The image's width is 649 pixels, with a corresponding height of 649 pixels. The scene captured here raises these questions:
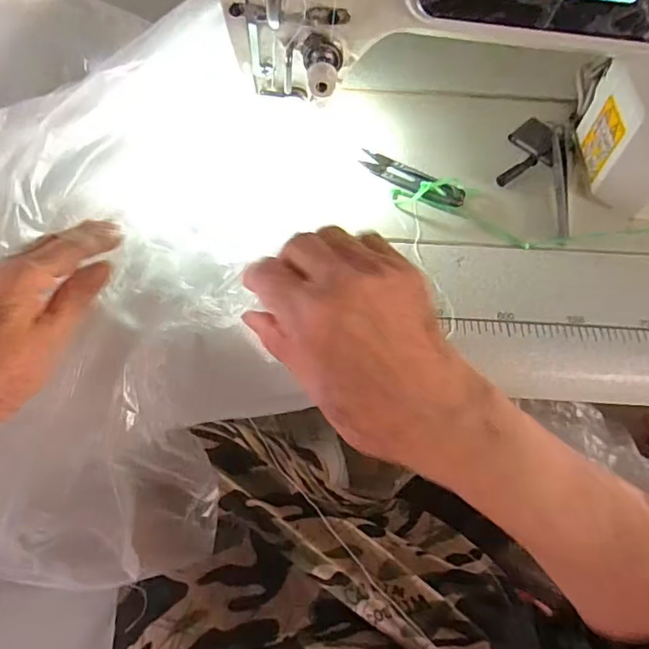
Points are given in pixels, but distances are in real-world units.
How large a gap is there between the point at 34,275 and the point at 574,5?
1.064 feet

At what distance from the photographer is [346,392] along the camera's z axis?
0.759 ft

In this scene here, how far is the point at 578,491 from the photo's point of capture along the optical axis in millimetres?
235

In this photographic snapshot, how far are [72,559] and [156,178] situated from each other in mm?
282

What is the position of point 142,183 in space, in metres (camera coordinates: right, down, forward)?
(-0.137, -0.106, 0.393)

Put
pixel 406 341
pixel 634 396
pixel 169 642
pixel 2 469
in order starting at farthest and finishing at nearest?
pixel 169 642 > pixel 634 396 > pixel 2 469 > pixel 406 341

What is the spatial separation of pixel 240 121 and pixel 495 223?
0.22 meters

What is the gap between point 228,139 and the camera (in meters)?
0.43

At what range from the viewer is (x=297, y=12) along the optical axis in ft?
0.99

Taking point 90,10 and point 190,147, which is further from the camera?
point 90,10

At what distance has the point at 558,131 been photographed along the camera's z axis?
1.502ft

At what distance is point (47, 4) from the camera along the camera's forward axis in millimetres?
458

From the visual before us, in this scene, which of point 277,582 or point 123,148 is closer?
point 123,148

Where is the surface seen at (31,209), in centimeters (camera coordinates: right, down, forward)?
(-18.2, -7.1, 32.1)

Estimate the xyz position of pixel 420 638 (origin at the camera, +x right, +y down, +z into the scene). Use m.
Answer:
(0.064, 0.212, 0.364)

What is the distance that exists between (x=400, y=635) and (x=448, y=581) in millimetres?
82

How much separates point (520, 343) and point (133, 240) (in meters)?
0.28

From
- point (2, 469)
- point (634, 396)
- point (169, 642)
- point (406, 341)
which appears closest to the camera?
point (406, 341)

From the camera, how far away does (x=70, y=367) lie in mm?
334

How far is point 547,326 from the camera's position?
1.225 feet

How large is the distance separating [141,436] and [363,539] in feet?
0.70

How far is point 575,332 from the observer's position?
37.1cm

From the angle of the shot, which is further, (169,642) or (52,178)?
(169,642)
